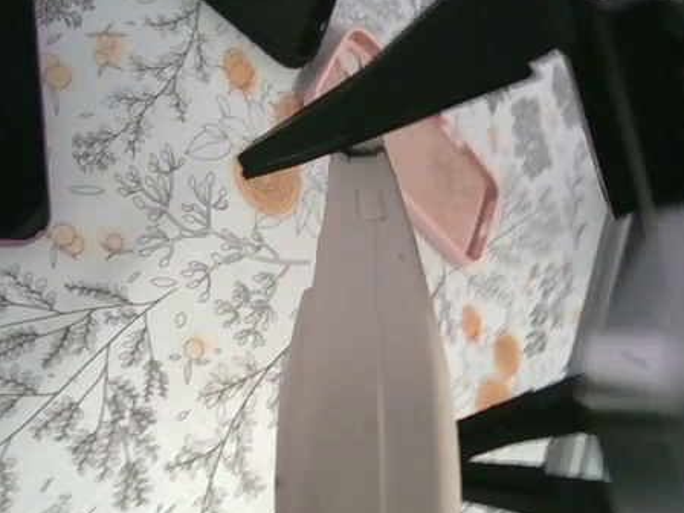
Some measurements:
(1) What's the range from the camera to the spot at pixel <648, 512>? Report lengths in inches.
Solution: 3 inches
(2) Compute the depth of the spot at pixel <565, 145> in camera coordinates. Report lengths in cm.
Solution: 55 centimetres
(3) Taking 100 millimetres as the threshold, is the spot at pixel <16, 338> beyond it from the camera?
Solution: yes
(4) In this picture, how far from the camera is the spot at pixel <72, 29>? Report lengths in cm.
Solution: 28 centimetres
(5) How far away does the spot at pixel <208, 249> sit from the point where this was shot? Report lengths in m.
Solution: 0.30 metres
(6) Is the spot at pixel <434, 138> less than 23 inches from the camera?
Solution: yes
